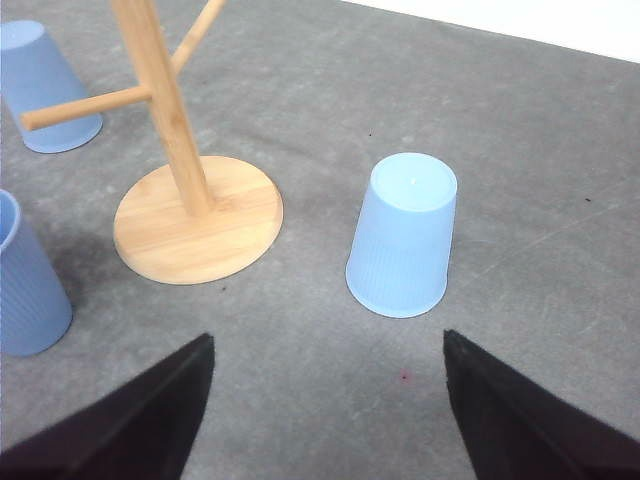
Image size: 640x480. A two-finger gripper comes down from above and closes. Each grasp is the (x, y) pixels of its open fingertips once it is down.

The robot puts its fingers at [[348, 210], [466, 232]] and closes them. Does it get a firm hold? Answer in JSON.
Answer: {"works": true}

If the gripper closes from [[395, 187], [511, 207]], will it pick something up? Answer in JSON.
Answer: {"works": false, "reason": "finger_hits_object"}

